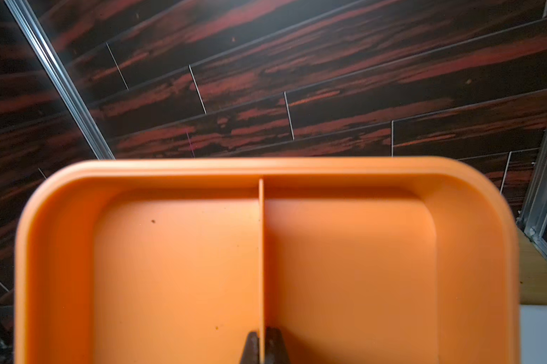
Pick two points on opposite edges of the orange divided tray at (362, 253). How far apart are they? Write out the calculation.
Actual size ≈ 16.9 cm
Edges: (16, 289), (517, 289)
Size in the image = 517 − 16 = 501 px
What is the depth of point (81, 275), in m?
0.099
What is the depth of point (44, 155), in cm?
69.9
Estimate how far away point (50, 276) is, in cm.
8.8
